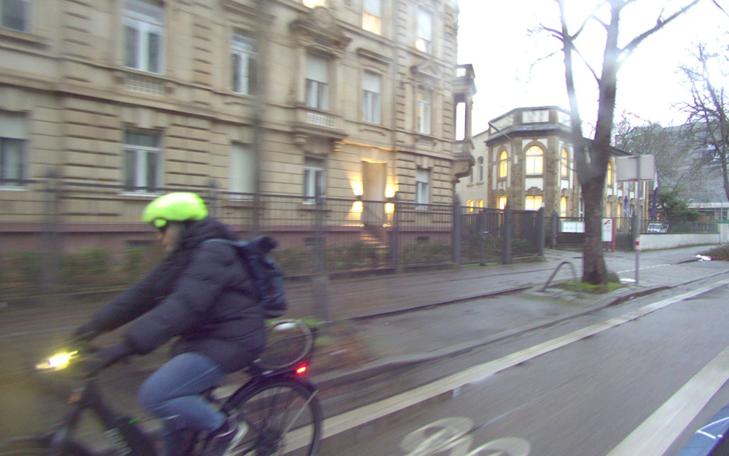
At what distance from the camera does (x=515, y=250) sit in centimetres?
1586

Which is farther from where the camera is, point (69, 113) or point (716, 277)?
point (716, 277)

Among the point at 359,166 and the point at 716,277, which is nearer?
the point at 716,277

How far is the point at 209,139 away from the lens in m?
14.1

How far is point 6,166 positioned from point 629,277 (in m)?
18.0

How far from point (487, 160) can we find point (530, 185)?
18.3 feet

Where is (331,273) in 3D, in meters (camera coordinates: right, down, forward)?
(-0.78, 1.05, 10.15)

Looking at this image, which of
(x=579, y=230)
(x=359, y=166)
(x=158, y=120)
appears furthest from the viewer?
(x=579, y=230)

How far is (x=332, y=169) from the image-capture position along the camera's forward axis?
17407mm

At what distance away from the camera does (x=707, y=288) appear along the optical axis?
10.7 meters

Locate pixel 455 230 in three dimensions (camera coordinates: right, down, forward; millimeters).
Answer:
(2914, 66, 13369)

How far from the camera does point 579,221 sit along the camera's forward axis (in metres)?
25.9

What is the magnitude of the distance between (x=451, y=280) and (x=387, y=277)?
5.33ft

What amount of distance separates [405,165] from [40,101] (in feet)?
44.5

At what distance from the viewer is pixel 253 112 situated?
14.8 ft

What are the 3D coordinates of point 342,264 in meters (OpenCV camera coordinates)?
(-0.54, 0.88, 10.54)

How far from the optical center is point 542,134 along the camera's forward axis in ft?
98.7

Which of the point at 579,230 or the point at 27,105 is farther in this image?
the point at 579,230

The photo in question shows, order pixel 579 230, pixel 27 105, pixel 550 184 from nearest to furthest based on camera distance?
pixel 27 105
pixel 579 230
pixel 550 184

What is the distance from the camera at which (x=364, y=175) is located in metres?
20.8

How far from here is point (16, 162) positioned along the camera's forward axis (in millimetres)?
11521

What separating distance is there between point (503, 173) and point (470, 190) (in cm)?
531

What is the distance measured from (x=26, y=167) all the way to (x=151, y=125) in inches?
130
